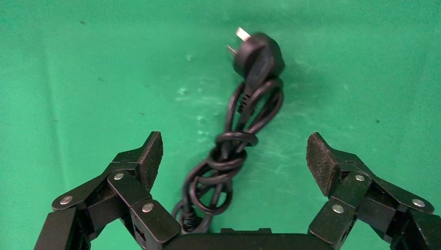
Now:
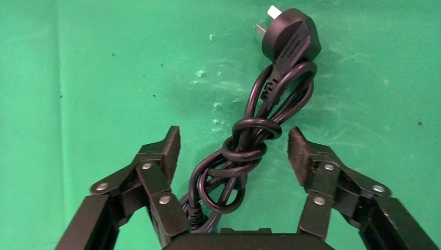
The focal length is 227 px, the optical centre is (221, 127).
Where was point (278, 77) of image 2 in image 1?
[250, 93]
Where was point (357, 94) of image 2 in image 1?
[323, 99]
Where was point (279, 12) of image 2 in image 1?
[246, 34]
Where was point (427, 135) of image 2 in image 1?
[385, 130]
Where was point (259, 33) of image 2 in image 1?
[231, 53]
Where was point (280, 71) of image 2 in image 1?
[251, 87]
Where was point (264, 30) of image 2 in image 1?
[235, 51]
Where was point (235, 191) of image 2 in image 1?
[224, 194]
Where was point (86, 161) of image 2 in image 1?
[84, 177]
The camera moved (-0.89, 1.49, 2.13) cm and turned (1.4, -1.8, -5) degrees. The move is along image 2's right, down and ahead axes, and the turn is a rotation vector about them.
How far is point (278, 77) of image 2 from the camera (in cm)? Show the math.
In image 1: (250, 93)
Lens distortion: small
Without the rotation = (250, 93) rotated by (-1.4, 1.8, 5) degrees = (260, 101)
Shift in y = 101 - 77 = 24 px
Pixels from centre = 101 - 127 = -26 px
Depth = (focal length * move down - pixels from centre * move ahead) / shift = (227 * 1.49 - (-26) * 2.13) / 24 = (338.23 - (-55.38)) / 24 = 393.61 / 24 = 16.4 cm
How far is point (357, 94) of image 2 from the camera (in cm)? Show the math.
In image 1: (323, 99)
Lens distortion: small
Without the rotation = (323, 99) rotated by (-1.4, 1.8, 5) degrees = (333, 114)
Shift in x = 333 - 357 = -24 px
Pixels from centre = 333 - 221 = 112 px
Depth = (focal length * move right - pixels from centre * move ahead) / shift = (227 * (-0.89) - 112 * 2.13) / (-24) = (-202.03 - 238.56) / (-24) = -440.59 / (-24) = 18.4 cm
